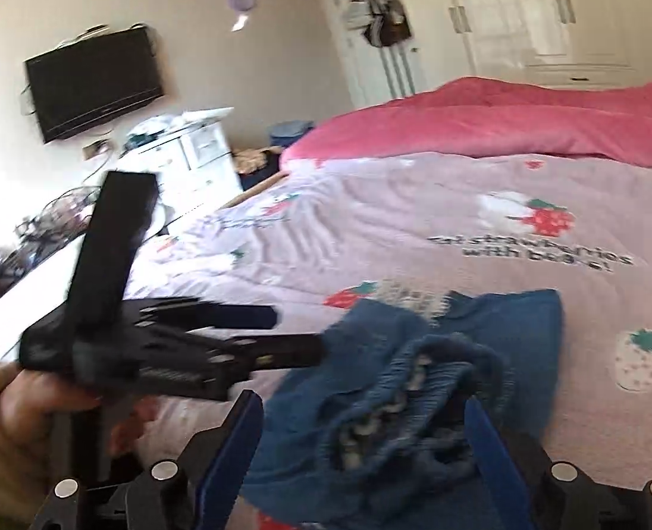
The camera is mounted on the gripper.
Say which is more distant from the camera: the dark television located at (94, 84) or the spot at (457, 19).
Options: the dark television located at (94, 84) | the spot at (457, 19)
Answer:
the spot at (457, 19)
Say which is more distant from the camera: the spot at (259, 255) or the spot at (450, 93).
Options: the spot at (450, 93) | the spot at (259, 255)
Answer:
the spot at (450, 93)
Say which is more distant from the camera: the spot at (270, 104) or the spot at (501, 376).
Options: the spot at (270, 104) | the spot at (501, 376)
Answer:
the spot at (270, 104)
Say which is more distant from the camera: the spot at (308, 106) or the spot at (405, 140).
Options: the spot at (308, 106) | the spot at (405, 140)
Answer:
the spot at (308, 106)
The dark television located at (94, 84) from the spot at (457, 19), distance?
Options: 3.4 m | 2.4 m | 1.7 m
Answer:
2.4 m
